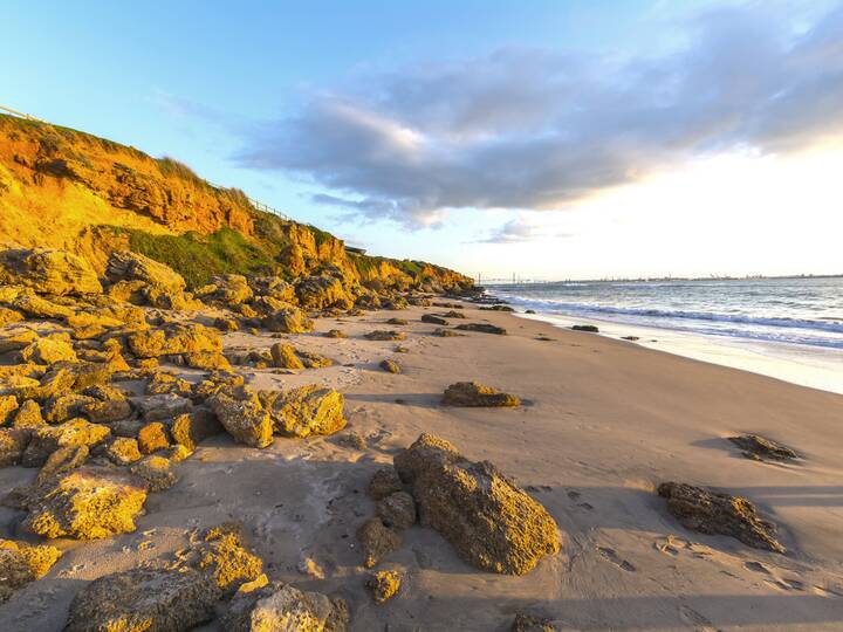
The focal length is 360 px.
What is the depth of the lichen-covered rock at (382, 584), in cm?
304.9
